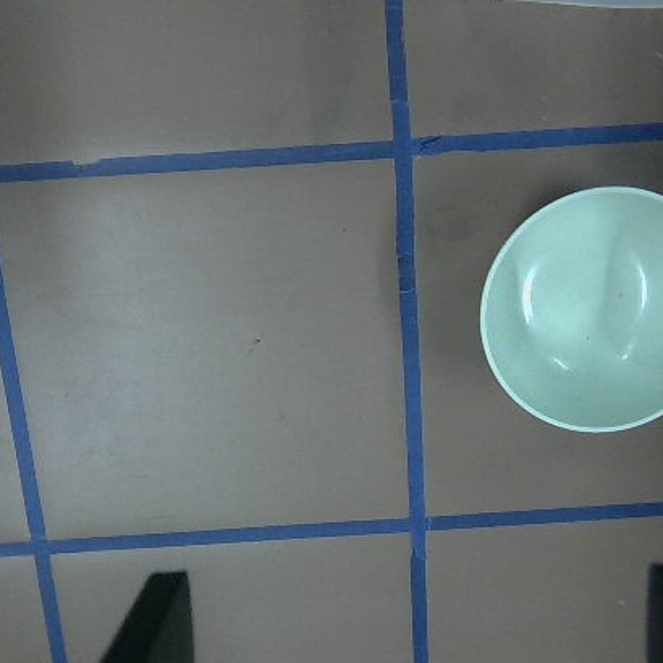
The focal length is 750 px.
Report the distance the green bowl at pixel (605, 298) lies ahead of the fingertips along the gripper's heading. 0.298 m
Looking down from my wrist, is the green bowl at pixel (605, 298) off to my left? No
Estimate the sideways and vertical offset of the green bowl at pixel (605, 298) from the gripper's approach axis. Right by 0.135 m / up by 0.034 m
